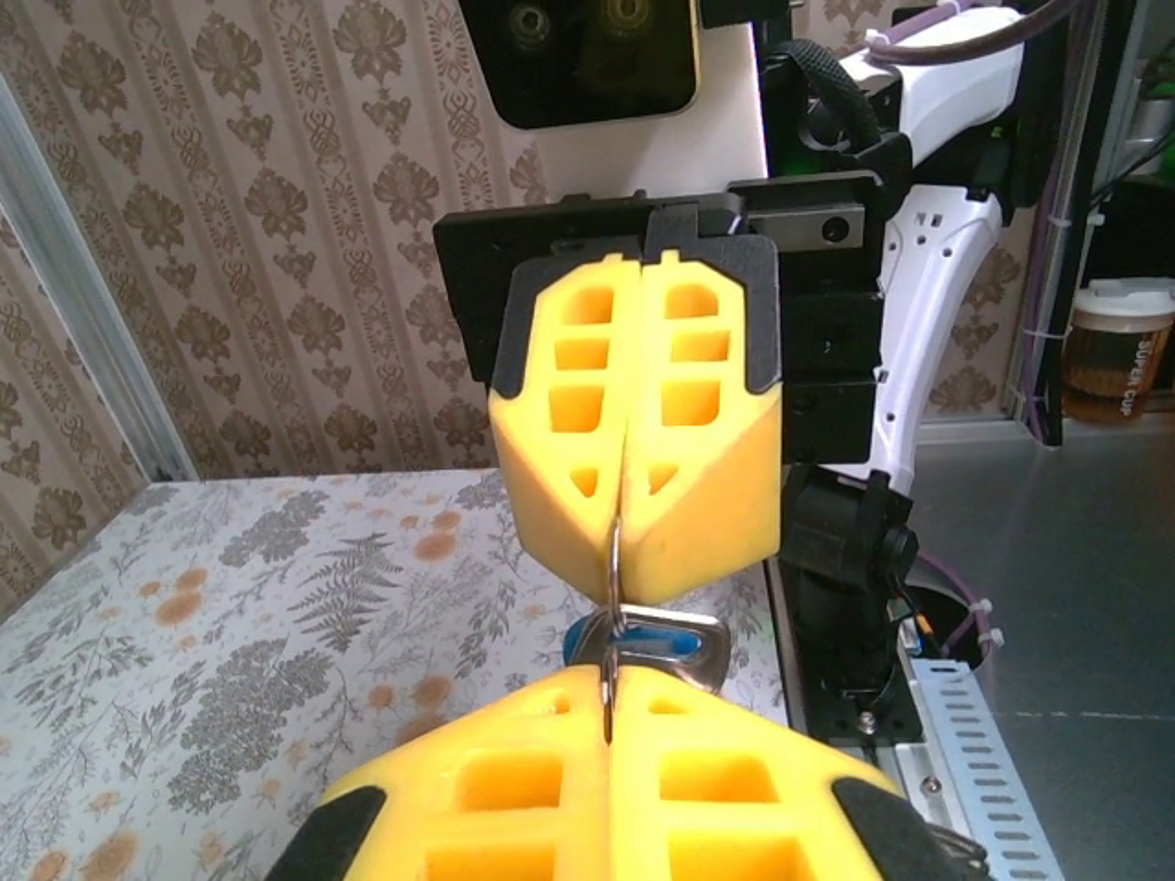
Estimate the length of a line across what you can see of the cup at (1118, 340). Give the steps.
Physical span ≈ 14.1 cm
Endpoints: (1118, 279), (1118, 421)
Span in the image = 421 - 279 = 142 px
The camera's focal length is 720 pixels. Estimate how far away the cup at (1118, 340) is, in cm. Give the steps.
Distance from the camera = focal length × physical span / span in the image = 720 × 14.1 / 142 = 71.5 cm
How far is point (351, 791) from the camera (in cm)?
6.4
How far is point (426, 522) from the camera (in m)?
0.727
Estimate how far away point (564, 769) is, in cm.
6.8
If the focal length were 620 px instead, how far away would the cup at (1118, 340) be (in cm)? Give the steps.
Distance from the camera = focal length × physical span / span in the image = 620 × 14.1 / 142 = 61.6 cm
